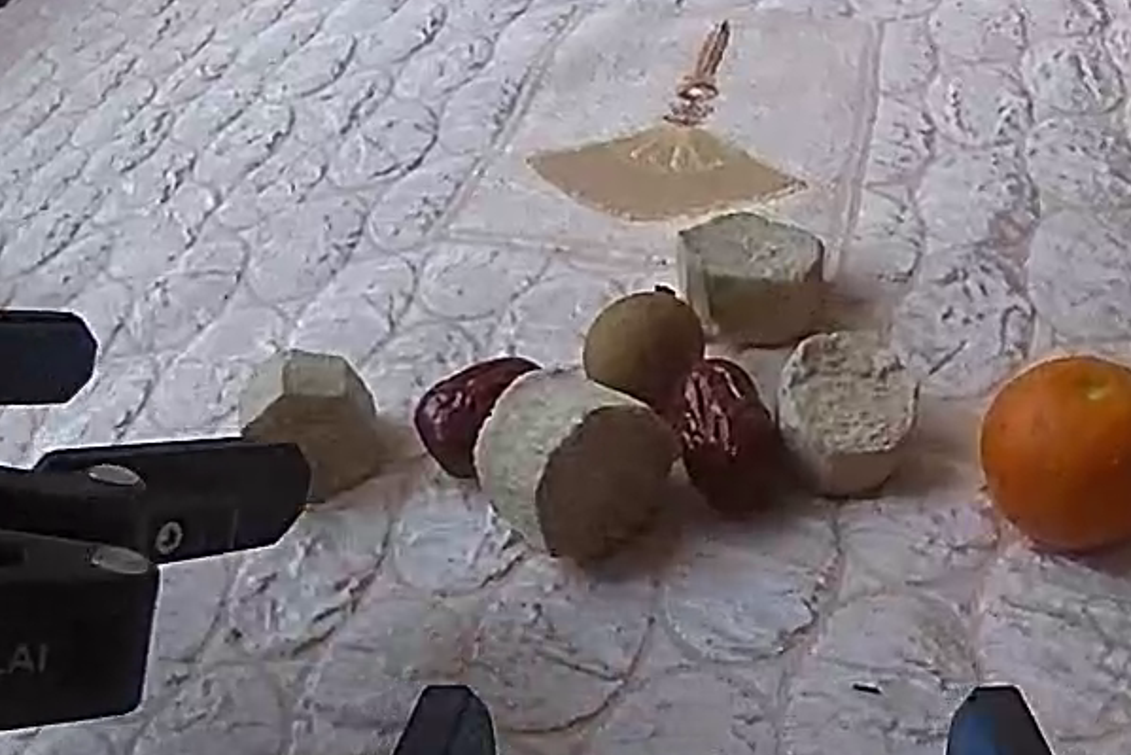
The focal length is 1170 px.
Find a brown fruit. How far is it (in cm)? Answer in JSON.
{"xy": [456, 407], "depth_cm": 22.1}
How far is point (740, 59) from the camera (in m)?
0.34
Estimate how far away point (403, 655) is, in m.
0.20
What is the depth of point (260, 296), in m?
0.28
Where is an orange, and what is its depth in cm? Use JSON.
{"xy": [1075, 441], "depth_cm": 18.4}
